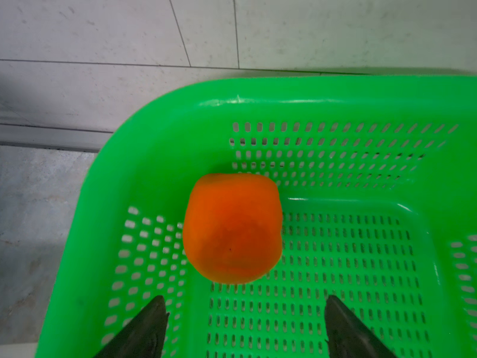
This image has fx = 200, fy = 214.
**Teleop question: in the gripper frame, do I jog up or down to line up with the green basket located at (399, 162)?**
Up

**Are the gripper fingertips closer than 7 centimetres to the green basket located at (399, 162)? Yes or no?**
No

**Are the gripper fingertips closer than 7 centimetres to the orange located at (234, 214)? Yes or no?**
Yes

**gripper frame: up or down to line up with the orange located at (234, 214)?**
Up

